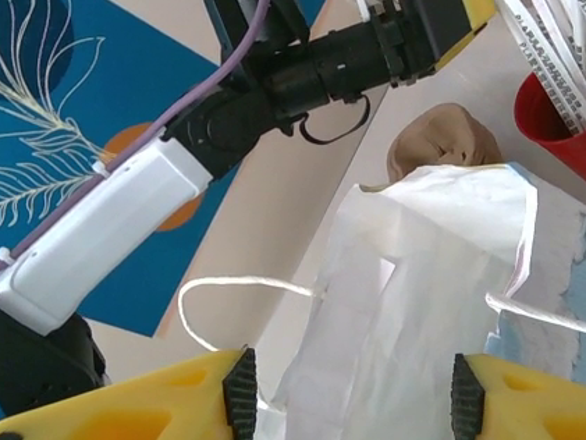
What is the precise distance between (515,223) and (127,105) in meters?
0.616

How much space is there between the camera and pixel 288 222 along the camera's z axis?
0.929 meters

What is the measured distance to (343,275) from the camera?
12.77 inches

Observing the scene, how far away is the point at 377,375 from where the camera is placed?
335 millimetres

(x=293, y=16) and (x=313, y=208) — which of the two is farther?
(x=313, y=208)

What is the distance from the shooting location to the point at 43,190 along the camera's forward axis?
765 mm

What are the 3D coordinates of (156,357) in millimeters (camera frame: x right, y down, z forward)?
(-207, 209, 881)

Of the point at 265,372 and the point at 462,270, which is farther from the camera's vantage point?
the point at 265,372

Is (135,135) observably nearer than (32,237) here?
No

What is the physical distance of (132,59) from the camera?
2.528ft

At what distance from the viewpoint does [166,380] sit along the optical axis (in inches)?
3.21

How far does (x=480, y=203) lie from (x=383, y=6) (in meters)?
0.200

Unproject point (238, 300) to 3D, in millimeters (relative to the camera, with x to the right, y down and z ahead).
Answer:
(-86, 129, 921)

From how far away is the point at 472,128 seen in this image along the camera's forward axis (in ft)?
1.683

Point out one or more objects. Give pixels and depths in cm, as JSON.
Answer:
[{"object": "bag", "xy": [433, 364], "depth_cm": 35.5}]

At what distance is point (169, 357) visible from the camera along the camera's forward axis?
35.03 inches

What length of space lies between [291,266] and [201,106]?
554mm

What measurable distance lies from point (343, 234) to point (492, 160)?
260mm
